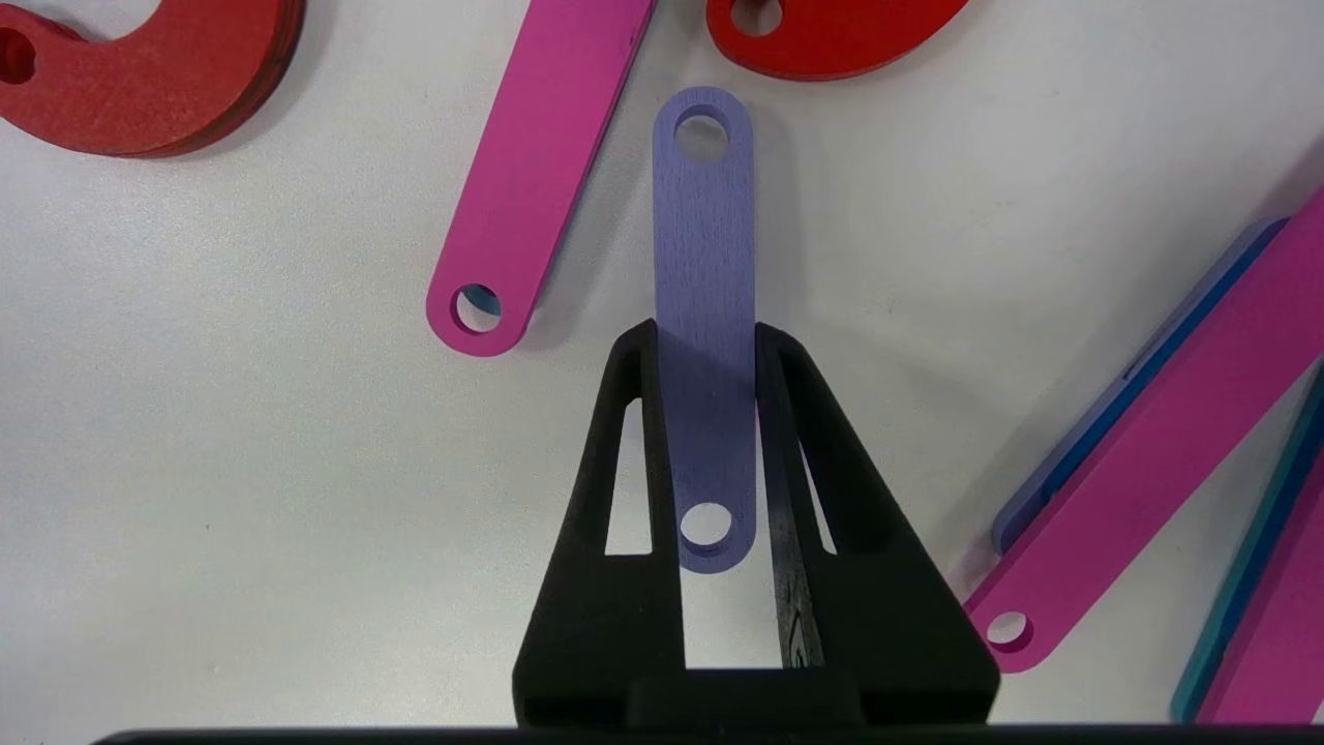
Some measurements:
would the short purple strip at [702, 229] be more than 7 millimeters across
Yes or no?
yes
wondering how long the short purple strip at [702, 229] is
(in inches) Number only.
3.5
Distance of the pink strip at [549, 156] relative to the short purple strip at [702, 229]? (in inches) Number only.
1.3
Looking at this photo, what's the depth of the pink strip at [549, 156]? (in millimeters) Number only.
122
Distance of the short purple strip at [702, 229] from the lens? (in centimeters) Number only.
11.6
